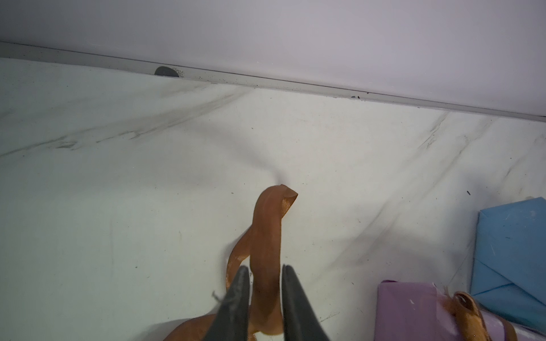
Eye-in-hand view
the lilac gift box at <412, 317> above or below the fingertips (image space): below
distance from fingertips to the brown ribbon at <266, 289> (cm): 1.3
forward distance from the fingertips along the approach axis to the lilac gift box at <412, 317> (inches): 1.4
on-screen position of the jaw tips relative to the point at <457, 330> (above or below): above
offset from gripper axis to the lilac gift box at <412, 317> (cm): 13.2 right; 10.7 down
